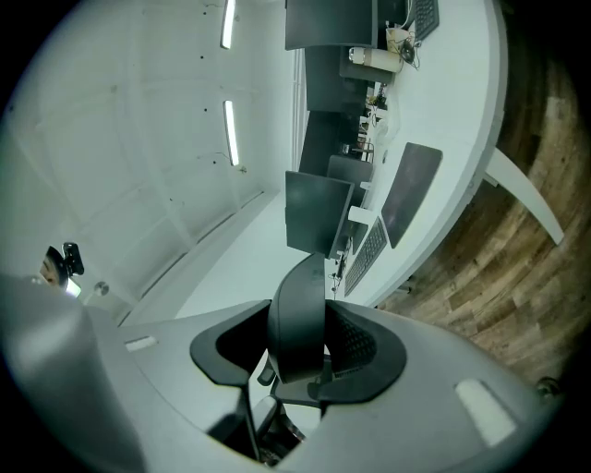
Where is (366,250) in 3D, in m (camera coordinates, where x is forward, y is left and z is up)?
(0.499, -0.267, -0.064)

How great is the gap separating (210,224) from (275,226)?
1.614 m

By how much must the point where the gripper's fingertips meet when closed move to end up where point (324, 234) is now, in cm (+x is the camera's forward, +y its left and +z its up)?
(66.2, -16.5, 5.2)

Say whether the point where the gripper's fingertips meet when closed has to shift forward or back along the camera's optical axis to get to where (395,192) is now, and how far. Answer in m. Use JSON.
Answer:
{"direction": "forward", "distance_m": 0.253}

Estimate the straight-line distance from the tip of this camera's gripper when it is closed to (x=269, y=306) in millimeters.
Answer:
17

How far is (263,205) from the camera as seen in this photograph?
345.8cm

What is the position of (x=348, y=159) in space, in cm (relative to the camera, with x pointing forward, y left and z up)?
(63.1, -26.4, 37.7)

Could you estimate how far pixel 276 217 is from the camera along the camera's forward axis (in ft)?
9.800

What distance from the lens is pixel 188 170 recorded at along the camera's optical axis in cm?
205.4

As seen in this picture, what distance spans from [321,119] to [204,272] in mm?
2542

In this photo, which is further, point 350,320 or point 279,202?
point 279,202

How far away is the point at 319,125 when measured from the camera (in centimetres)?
80.1

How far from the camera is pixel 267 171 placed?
3480 millimetres

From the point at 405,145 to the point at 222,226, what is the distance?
3262 mm

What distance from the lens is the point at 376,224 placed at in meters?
0.457

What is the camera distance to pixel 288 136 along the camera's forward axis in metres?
2.701

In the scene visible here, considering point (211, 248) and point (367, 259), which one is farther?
point (211, 248)

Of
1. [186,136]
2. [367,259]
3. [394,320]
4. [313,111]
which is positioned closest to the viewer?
[394,320]

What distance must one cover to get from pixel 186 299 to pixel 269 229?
6.103 feet

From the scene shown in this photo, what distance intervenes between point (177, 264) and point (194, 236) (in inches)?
30.78

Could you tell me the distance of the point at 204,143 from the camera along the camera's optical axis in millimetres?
2097

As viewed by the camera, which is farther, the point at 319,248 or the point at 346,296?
the point at 319,248

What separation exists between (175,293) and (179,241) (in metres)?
1.014

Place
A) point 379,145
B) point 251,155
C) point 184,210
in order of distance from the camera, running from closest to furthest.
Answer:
point 379,145
point 184,210
point 251,155

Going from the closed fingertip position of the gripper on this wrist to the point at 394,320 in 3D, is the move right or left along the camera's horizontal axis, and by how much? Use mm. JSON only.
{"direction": "right", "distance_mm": 62}

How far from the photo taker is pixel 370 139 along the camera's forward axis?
0.799 metres

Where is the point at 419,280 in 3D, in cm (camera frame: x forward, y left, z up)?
(95.8, -108.6, -40.8)
